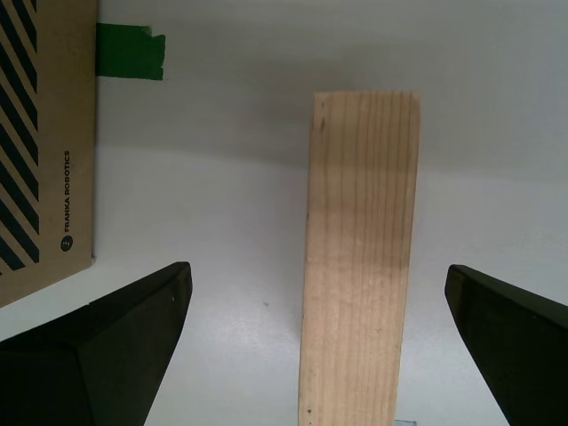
The block located at (359, 268) is how far from the camera? -> Somewhere near 11.2 cm.
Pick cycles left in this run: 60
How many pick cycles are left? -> 60 pick cycles
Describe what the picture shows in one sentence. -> A wooden block stands or lies on a pale surface between two dark gripper fingers, with a piece of green tape and part of a Franka Robotics cardboard box on the left.
what depth is the point at (250, 372) at -> Looks like 21.8 cm.
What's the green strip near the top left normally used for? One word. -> Sticking
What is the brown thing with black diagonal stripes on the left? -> A cardboard box
